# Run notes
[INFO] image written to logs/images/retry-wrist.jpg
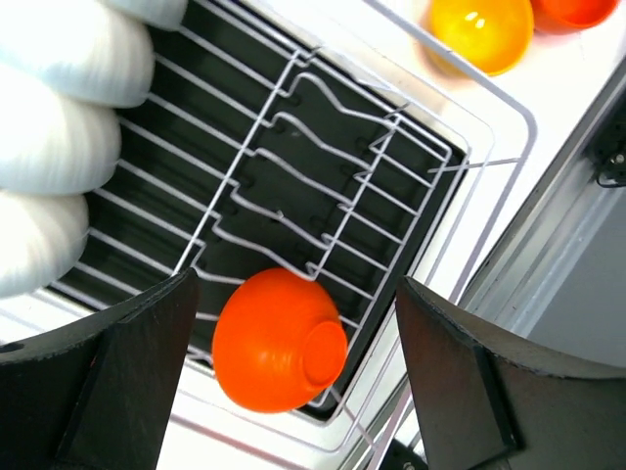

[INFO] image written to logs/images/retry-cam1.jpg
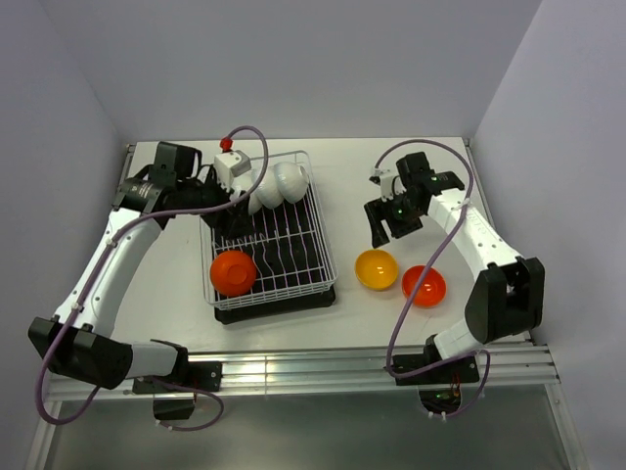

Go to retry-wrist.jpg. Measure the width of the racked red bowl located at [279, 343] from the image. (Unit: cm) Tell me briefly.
About 9.6cm.
